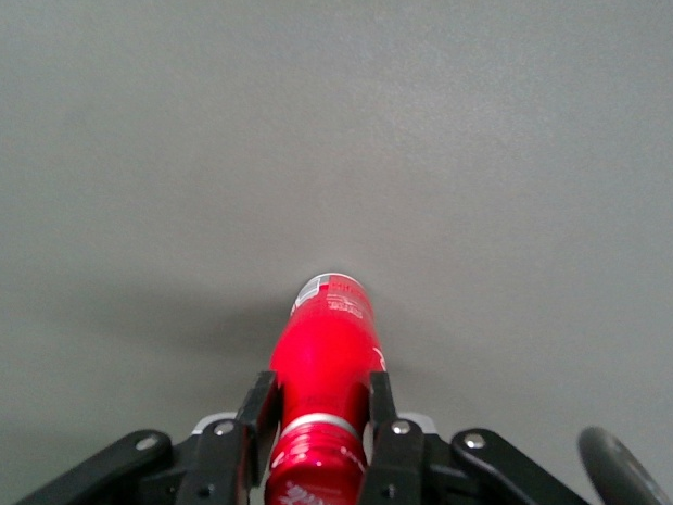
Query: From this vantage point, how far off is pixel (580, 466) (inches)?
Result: 12.1
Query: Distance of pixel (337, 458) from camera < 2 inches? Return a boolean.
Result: false
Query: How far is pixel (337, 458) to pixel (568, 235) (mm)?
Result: 244
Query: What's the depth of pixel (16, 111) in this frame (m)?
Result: 0.261
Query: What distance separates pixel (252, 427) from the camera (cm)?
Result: 11.5
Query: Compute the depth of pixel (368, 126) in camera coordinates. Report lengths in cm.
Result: 27.1
